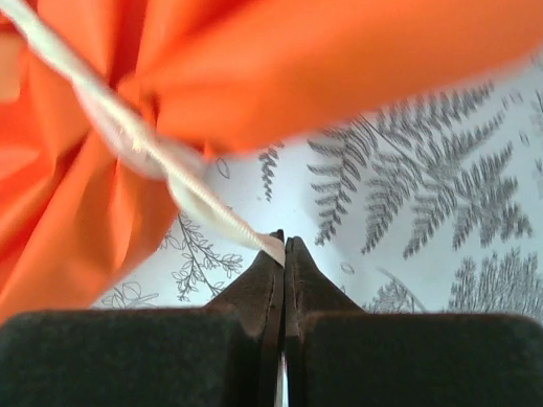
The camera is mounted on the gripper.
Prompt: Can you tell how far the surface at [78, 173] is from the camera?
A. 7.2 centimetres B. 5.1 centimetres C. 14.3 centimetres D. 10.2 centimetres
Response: C.

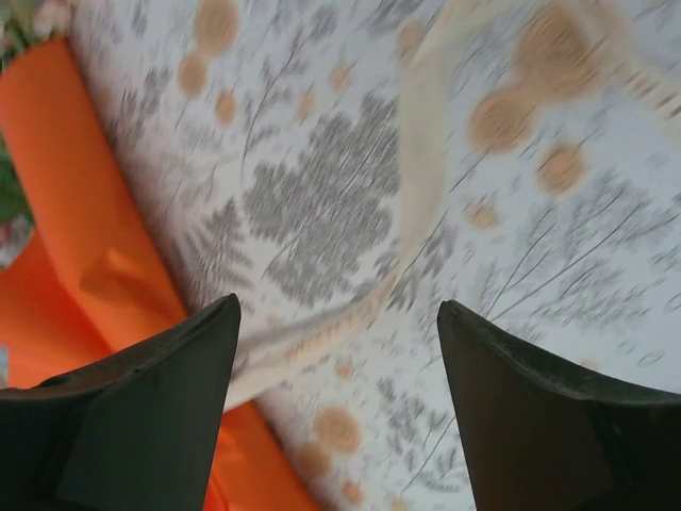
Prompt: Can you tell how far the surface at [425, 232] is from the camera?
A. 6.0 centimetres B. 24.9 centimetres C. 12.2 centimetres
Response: B.

